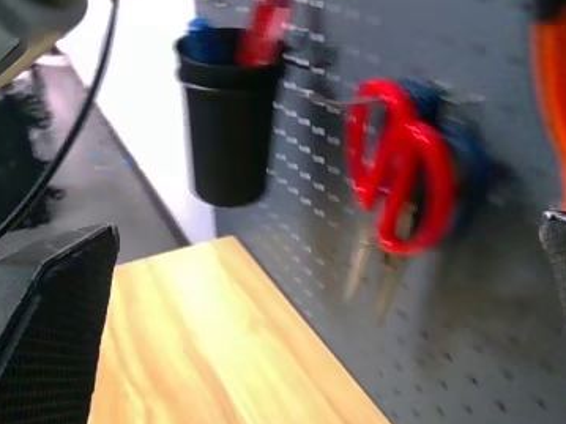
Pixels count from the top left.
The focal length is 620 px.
Which is at a greater distance from the camera, point (254, 369) or the red scissors at (398, 172)? -> I'd go with point (254, 369).
Nearer to camera: point (196, 256), or point (491, 372)? -> Point (491, 372) is the nearer one.
Please report the distance between the lens and point (462, 22). Measure in centimetres. -> About 31.0 centimeters from the camera.
